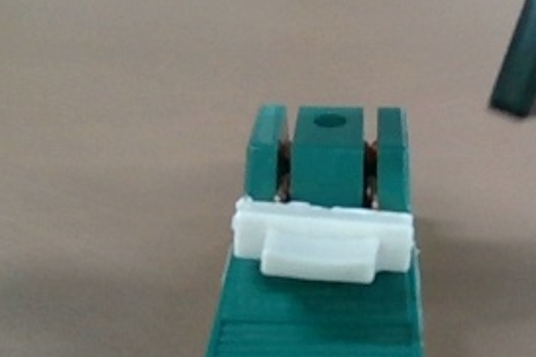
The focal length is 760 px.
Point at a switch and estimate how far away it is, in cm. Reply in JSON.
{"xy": [313, 344], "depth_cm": 15.1}
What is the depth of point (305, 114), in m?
0.208
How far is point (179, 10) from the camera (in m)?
0.462
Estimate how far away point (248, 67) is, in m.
0.378
